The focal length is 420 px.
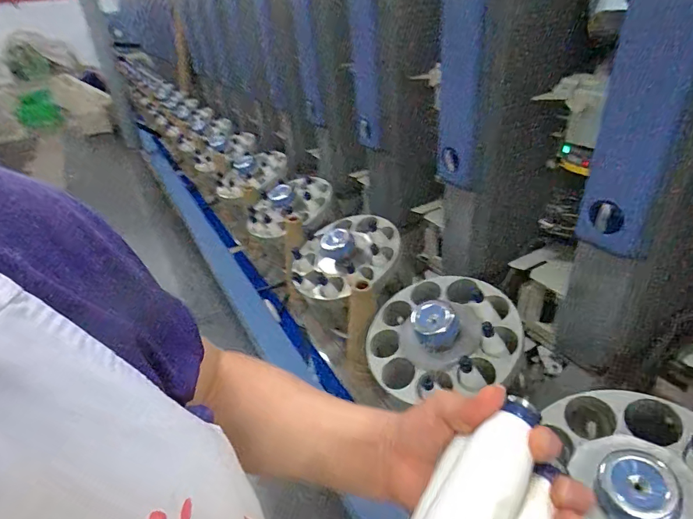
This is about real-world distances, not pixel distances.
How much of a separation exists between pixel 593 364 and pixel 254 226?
857 millimetres

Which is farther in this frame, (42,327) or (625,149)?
(625,149)

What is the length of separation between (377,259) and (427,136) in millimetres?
344

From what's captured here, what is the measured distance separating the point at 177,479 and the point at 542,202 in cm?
79.9

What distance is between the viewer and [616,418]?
512 mm

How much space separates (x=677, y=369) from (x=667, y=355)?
2.4 centimetres

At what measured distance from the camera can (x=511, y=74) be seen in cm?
68.7

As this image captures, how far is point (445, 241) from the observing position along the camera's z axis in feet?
3.593

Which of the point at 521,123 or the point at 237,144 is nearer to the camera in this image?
the point at 521,123

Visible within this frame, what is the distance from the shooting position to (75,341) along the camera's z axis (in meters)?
0.184

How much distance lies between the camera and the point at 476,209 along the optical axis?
0.966 metres

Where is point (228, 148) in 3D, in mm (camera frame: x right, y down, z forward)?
(-448, -421, 1582)

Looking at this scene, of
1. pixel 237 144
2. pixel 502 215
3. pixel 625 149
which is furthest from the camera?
pixel 237 144

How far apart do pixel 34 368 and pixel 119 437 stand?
0.045 metres

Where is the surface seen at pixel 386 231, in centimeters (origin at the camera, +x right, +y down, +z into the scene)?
(9.1, -6.5, 95.4)

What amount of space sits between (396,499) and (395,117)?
0.947 m

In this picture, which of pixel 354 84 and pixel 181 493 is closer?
pixel 181 493

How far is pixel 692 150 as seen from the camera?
0.552m

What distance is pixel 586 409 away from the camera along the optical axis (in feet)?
1.748

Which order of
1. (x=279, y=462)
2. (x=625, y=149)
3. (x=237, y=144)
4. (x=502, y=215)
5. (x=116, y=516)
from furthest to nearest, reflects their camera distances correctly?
(x=237, y=144), (x=502, y=215), (x=625, y=149), (x=279, y=462), (x=116, y=516)

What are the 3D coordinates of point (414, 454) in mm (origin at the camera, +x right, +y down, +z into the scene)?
(47, 135, 289)

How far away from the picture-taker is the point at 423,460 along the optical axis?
0.937 ft

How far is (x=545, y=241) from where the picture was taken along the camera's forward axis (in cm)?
84.9
